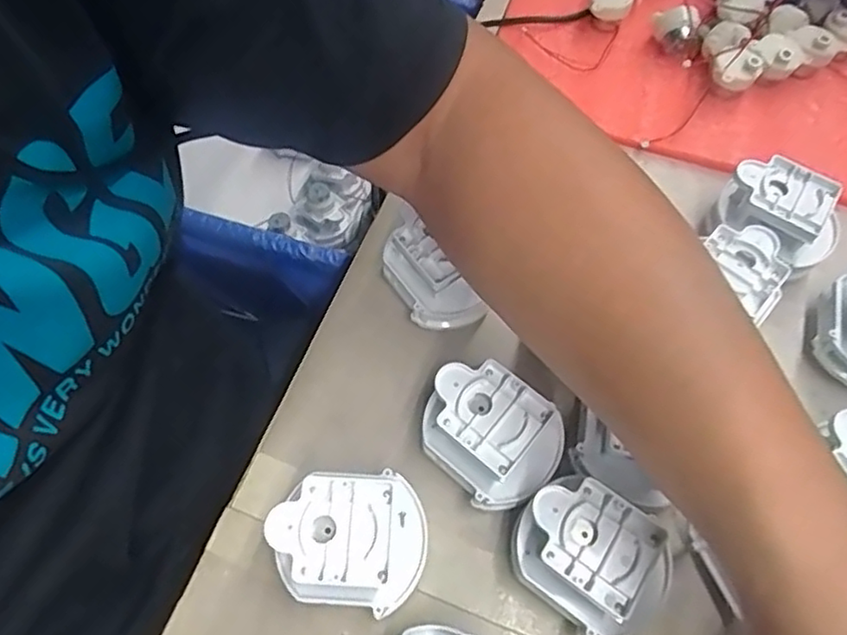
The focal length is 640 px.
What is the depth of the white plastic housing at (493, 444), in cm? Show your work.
Endpoints: (491, 359), (491, 511)
Actual size ~ 7.8 cm
Apparent size = 511 - 359 = 152 px
Depth = focal length * actual size / apparent size = 640 * 7.8 / 152 = 32.8 cm
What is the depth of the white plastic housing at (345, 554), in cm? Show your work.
Endpoints: (263, 536), (427, 536)
Actual size ~ 7.8 cm
Apparent size = 427 - 263 = 164 px
Depth = focal length * actual size / apparent size = 640 * 7.8 / 164 = 30.4 cm
